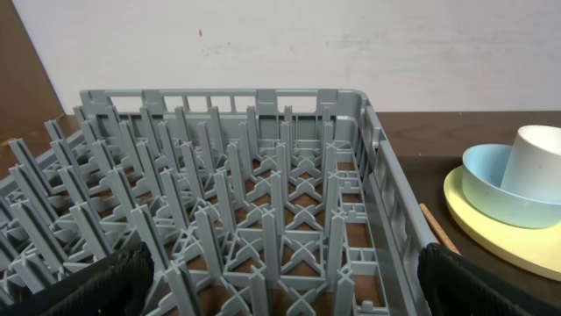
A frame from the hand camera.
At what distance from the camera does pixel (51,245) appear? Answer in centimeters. 26.6cm
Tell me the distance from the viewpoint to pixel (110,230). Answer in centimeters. 32.8cm
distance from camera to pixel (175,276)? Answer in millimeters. 190mm
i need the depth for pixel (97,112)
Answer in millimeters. 472mm
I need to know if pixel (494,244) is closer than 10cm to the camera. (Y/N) N
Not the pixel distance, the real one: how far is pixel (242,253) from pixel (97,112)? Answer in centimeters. 37.3cm
